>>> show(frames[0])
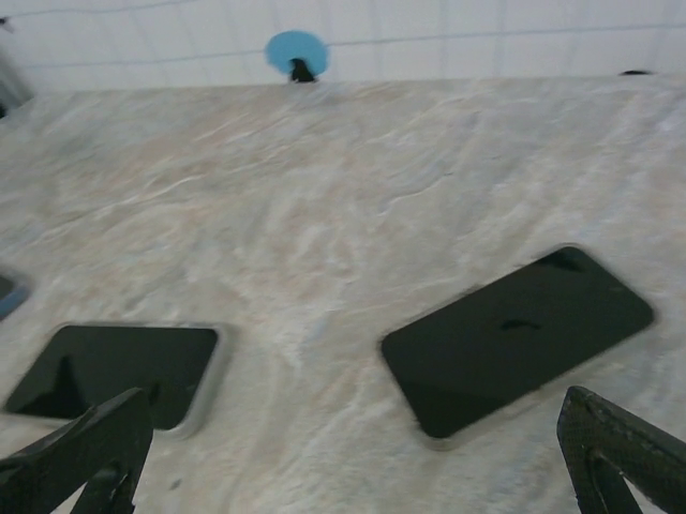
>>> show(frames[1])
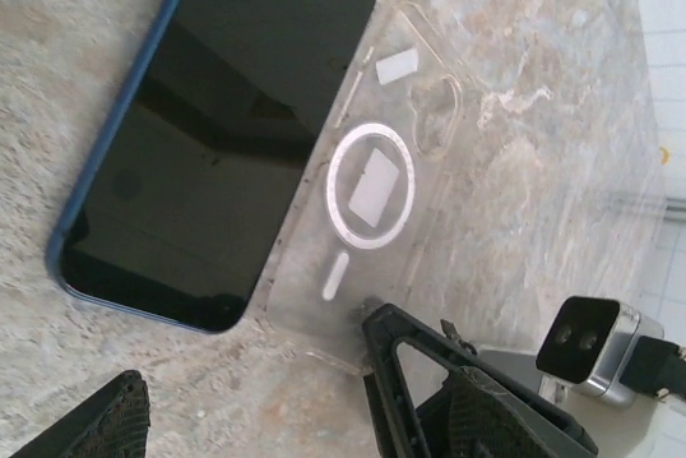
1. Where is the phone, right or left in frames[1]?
left
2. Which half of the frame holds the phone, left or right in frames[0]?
left
